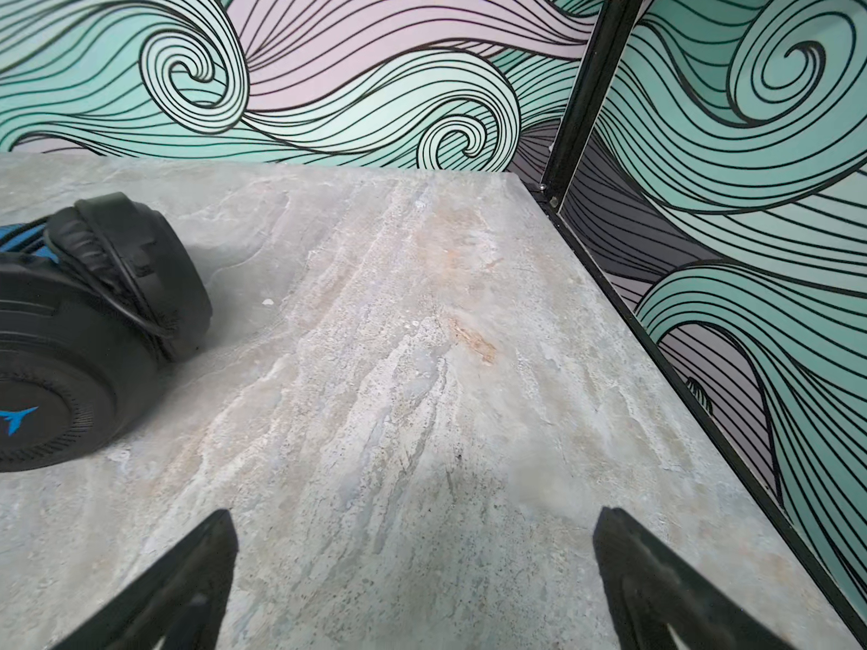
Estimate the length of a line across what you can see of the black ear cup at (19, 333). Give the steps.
True size ≈ 9.8 cm
Edge pixels: (19, 254), (19, 469)
Size in the image = 469 − 254 = 215 px
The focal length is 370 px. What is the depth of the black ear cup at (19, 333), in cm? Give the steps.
Distance = focal length × true size / size in the image = 370 × 9.8 / 215 = 16.9 cm
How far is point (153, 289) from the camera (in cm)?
19.9
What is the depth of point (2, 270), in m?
0.163
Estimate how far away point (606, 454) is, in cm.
24.4
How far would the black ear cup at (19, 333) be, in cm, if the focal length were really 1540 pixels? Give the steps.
Distance = focal length × true size / size in the image = 1540 × 9.8 / 215 = 70.2 cm
